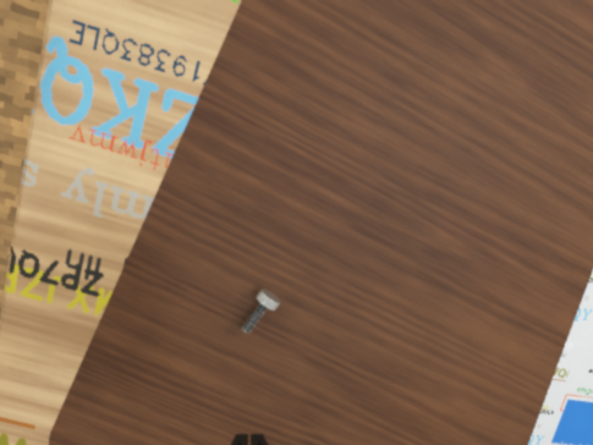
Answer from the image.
**Question:** how far is the surface at (237,201) off the gripper line vertically in the hand cam
Tell me briefly.
**Answer:** Shift 0.042 meters up to line up.

**Question:** how far is the surface at (70,203) off the gripper line vertically in the hand cam
Tell me briefly.
**Answer:** Shift 0.041 meters up to line up.

**Question:** Tell me whether the surface at (419,388) sits left of the fingers. Write 1 for yes and 0 for no.
**Answer:** 0

**Question:** Estimate how much forward motion is left before the fingertips come level with the bolt at (265,302). Tell me briefly.
**Answer:** 0.093 meters forward.

**Question:** What is the two-direction offset between the gripper axis and the bolt at (265,302)? Reply in plain English.
**Answer:** 0.007 meters to the right and 0.002 meters up in the gripper frame.

**Question:** Determine if the end effector, advanced 0.19 meters along its pointing direction, would still be short of the surface at (237,201). Write 1 for yes and 0 for no.
**Answer:** 0

